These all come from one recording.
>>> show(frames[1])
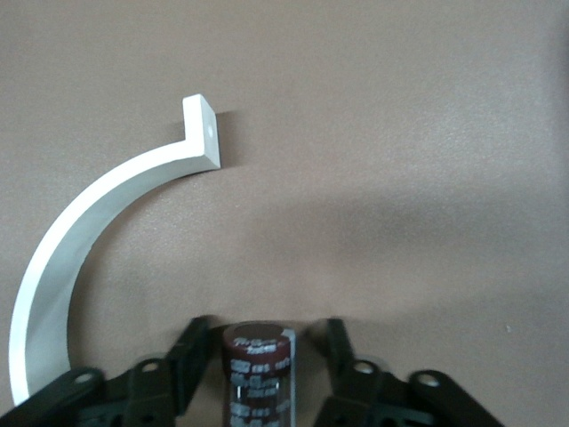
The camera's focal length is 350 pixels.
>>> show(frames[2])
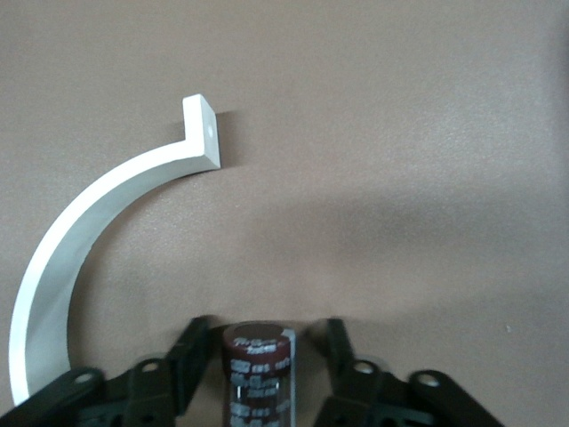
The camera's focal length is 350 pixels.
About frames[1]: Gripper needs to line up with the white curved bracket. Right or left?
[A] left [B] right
A
